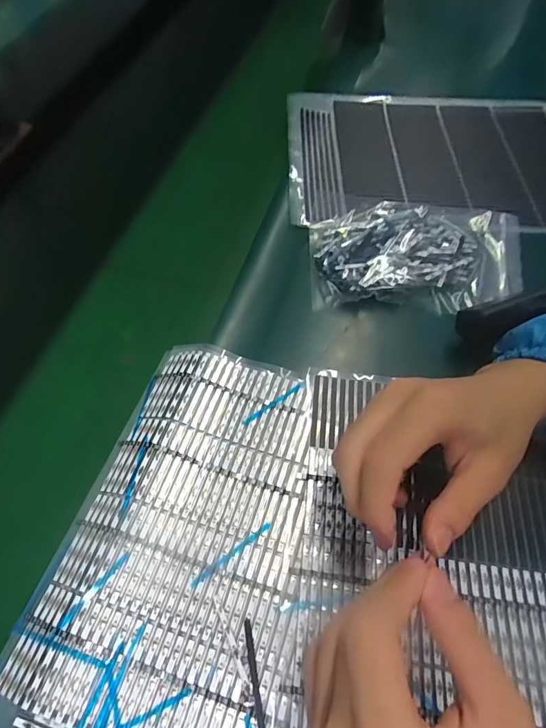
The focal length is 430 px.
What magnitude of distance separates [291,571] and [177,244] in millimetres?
546

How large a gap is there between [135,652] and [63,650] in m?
0.040

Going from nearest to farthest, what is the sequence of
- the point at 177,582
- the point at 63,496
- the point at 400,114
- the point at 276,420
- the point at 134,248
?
1. the point at 177,582
2. the point at 276,420
3. the point at 63,496
4. the point at 400,114
5. the point at 134,248

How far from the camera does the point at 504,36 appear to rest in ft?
2.944

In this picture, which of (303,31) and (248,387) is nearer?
(248,387)

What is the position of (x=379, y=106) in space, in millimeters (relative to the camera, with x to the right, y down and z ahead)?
(118, -290, 578)

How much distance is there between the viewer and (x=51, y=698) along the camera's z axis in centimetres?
19.6

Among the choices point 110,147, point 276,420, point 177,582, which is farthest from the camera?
point 110,147

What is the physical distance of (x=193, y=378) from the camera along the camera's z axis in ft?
1.066

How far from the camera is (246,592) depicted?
0.789ft

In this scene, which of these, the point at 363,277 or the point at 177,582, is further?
the point at 363,277

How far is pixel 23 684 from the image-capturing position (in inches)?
7.84

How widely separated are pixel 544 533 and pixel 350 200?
477 mm

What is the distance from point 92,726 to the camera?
0.192 m

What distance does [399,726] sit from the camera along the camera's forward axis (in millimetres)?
134

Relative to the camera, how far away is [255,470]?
0.289 metres

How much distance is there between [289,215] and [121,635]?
0.389 metres

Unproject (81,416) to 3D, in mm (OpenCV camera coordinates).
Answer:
(-257, 75, 547)

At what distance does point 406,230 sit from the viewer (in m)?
0.428

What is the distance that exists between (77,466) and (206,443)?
0.322 meters

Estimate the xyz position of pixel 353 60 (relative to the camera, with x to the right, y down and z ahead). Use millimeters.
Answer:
(104, -411, 700)

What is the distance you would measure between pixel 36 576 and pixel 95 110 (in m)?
0.756

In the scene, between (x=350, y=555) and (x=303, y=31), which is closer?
(x=350, y=555)
